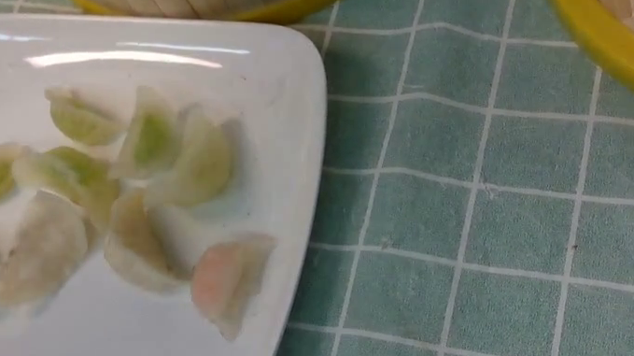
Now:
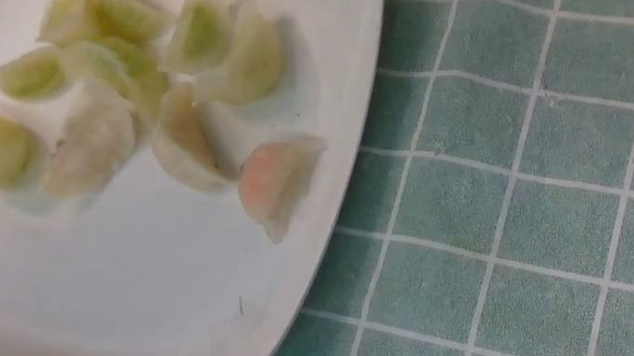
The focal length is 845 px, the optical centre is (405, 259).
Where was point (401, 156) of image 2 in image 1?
[349, 251]
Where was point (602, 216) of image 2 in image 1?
[546, 302]
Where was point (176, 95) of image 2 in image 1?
[128, 201]
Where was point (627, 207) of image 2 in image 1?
[569, 293]
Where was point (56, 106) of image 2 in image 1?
[9, 214]
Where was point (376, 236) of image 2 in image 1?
[328, 331]
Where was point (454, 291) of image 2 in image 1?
out of view
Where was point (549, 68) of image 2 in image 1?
[487, 162]
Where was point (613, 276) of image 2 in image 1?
out of view
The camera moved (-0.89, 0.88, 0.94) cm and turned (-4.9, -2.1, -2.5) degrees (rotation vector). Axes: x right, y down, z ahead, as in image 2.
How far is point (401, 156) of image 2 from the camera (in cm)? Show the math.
Match in image 1: (349, 251)
Lens distortion: small
Corrected for the turn = (349, 251) rotated by (4.9, 2.1, 2.5) degrees = (382, 177)
Shift in y = 177 − 156 = 21 px
Pixels from centre = 177 − 259 = -82 px
Depth = (focal length × move down − pixels from centre × move ahead) ÷ shift = (845 × 0.88 − (-82) × 0.94) ÷ 21 = (743.6 − (-77.08)) ÷ 21 = 820.68 ÷ 21 = 39.1 cm
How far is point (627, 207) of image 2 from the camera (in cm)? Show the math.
Match in image 1: (569, 293)
Lens distortion: small
Corrected for the turn = (569, 293) rotated by (4.9, 2.1, 2.5) degrees = (601, 229)
Shift in x = 601 − 627 = -26 px
Pixels from centre = 601 − 405 = 196 px
Depth = (focal length × move right − pixels from centre × move ahead) ÷ shift = (845 × (-0.89) − 196 × 0.94) ÷ (-26) = (-752.05 − 184.24) ÷ (-26) = -936.29 ÷ (-26) = 36.0 cm
